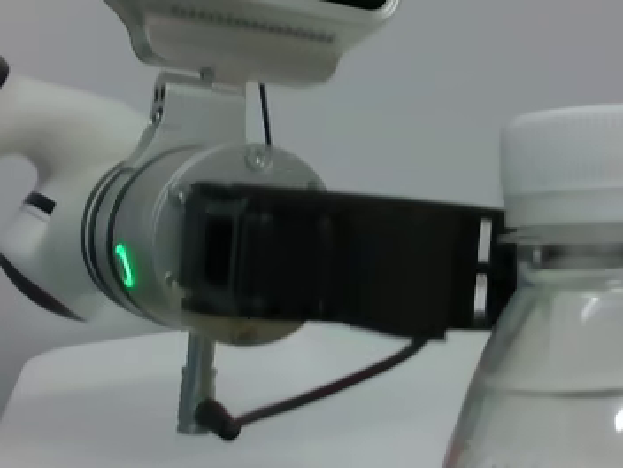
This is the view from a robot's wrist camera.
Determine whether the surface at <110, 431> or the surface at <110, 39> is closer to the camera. the surface at <110, 431>
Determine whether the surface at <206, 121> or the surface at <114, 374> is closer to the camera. the surface at <206, 121>
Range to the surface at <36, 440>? 62 cm
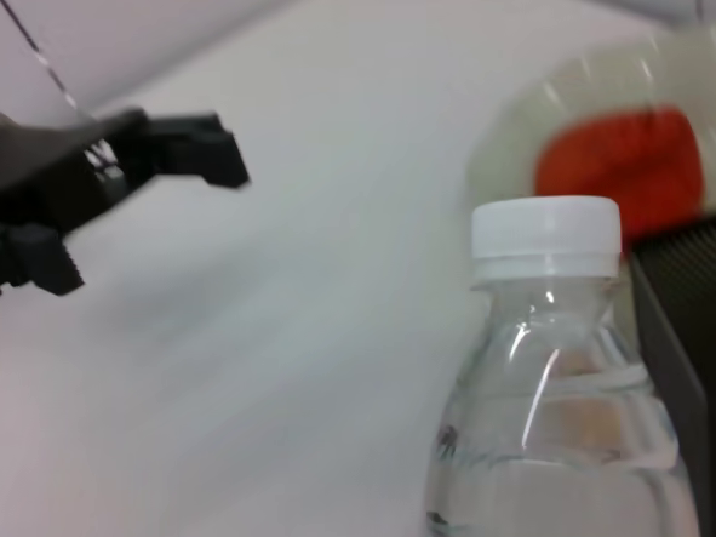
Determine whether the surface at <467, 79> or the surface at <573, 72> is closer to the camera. the surface at <573, 72>
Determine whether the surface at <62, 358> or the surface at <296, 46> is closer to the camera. the surface at <62, 358>
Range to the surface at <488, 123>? 56 cm
